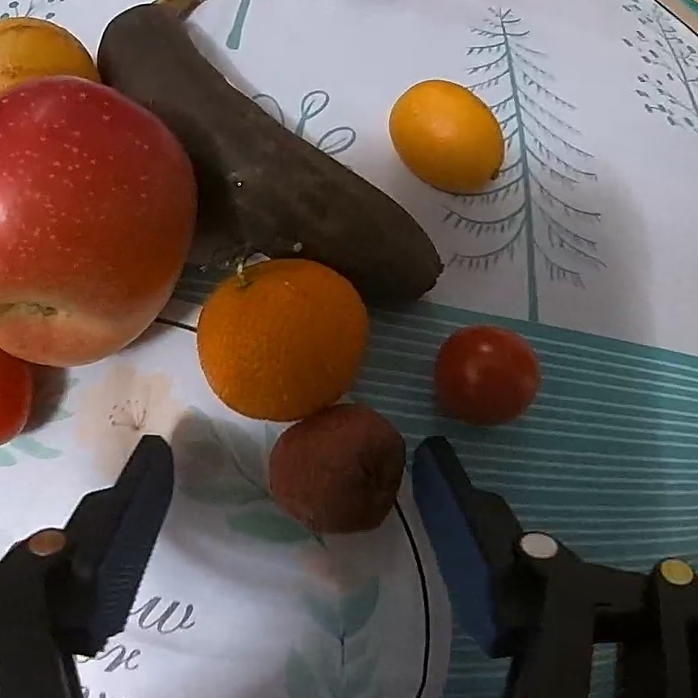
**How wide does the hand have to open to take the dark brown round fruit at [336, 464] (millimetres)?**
31 millimetres.

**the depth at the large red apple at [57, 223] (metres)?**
0.084 metres.

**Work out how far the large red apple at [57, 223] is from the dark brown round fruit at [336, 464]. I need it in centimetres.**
7.5 centimetres.

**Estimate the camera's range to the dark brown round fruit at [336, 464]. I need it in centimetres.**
10.3 centimetres.

